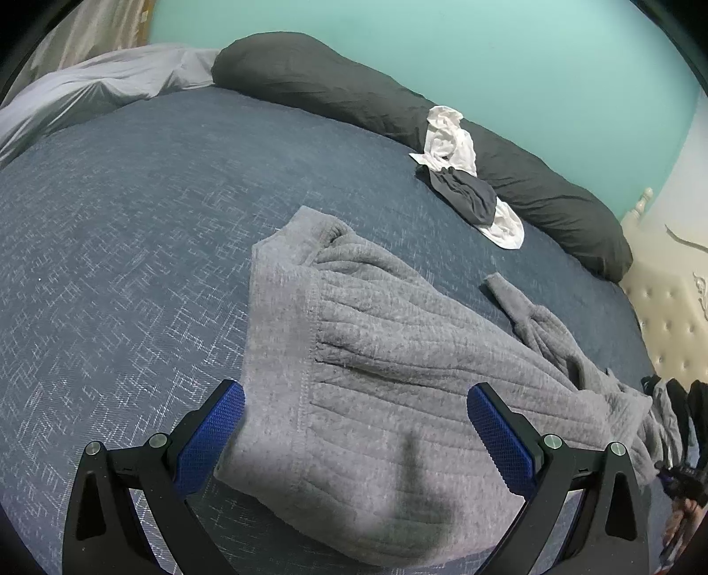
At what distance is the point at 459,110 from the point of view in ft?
2.653

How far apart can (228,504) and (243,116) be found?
694 millimetres

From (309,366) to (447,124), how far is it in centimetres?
80.0

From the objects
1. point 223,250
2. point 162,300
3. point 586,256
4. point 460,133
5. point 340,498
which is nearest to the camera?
point 340,498

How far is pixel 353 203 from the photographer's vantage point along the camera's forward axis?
1.224 ft

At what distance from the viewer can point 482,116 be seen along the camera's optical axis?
80.1cm

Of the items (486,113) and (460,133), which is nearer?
(460,133)

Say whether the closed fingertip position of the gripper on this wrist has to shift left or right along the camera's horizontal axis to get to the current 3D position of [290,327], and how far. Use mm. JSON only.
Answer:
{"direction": "left", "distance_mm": 37}

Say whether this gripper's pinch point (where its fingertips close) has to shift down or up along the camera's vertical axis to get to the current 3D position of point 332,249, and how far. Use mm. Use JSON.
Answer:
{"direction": "up", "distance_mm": 81}

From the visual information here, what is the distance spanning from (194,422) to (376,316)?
121mm

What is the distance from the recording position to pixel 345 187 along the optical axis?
1.307 feet

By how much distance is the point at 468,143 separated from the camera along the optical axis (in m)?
0.662

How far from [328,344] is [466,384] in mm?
91

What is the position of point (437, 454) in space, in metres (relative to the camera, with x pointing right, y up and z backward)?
(0.052, -0.096, -0.145)

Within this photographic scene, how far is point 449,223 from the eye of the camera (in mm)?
465

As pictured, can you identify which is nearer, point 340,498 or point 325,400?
point 340,498

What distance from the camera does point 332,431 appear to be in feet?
0.455

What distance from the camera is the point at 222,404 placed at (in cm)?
9.1

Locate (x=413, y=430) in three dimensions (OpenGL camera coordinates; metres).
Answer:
(0.036, -0.080, -0.150)

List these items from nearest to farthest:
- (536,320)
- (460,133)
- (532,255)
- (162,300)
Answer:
(162,300) → (536,320) → (532,255) → (460,133)

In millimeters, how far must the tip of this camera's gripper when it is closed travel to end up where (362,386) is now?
30

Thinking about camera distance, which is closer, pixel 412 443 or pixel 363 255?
pixel 412 443

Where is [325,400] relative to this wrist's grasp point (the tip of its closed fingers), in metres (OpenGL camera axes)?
(-0.016, -0.022, -0.016)

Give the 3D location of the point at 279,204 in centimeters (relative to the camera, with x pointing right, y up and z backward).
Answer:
(-9.1, 11.6, -30.6)

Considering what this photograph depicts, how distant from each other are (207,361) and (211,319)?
0.034 m

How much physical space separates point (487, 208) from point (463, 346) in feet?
1.615

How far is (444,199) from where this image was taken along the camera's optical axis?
1.804 ft
